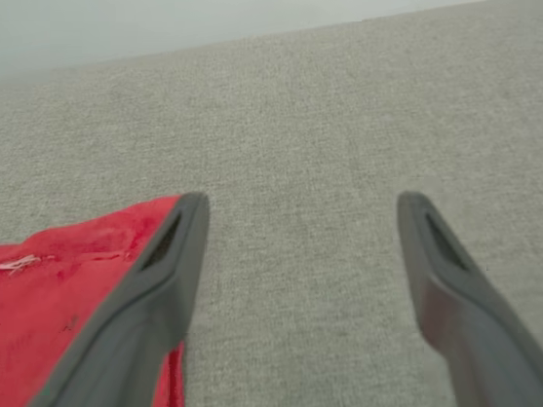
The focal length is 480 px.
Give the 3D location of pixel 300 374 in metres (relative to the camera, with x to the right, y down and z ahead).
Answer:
(0.010, 0.059, 0.166)

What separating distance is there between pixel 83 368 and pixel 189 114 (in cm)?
23.0

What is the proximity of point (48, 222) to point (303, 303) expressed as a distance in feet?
0.438

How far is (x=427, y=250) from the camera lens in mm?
86

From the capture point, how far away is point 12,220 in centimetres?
24.1

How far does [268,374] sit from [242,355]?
1.2 centimetres

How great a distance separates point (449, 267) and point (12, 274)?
0.194 metres

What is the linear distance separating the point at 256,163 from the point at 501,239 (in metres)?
0.119

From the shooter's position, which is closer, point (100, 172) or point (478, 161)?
point (478, 161)

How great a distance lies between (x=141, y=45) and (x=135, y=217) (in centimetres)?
38.9

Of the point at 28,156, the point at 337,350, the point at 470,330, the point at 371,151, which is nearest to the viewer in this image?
the point at 470,330

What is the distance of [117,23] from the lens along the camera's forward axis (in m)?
0.529

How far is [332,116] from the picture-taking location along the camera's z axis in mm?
261

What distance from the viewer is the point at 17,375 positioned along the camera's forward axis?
179 millimetres

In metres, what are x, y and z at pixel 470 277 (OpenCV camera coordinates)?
(0.034, 0.013, 0.080)

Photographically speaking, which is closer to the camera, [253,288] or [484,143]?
[253,288]

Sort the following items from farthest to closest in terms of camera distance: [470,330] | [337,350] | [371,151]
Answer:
[371,151]
[337,350]
[470,330]

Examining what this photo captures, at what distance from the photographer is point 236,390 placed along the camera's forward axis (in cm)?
16.5

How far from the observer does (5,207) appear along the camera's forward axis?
0.249m

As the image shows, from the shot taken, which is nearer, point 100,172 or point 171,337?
point 171,337

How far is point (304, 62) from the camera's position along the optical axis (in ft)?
1.034

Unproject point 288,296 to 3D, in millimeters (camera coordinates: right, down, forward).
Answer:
(7, 36, 186)

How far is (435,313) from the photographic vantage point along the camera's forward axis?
8.2 centimetres
